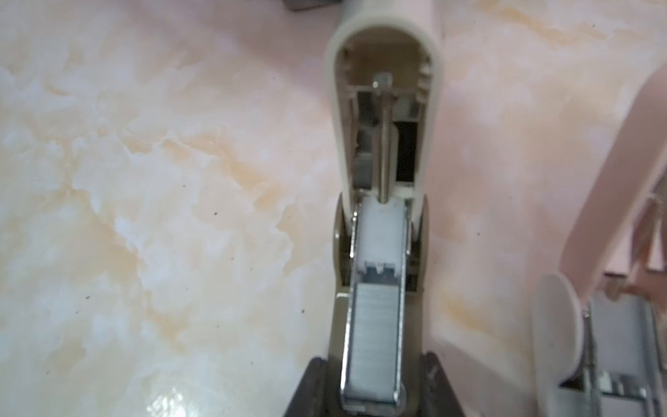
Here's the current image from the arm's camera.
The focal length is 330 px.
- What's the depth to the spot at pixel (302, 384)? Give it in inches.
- 3.3 inches.
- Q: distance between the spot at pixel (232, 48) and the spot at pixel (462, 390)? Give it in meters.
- 0.166 meters.
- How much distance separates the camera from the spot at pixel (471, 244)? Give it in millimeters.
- 111 millimeters.
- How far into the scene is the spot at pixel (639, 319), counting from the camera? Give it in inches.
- 3.0 inches.
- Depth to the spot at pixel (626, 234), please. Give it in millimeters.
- 69 millimeters.
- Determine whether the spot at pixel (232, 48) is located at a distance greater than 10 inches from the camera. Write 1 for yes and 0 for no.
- 0
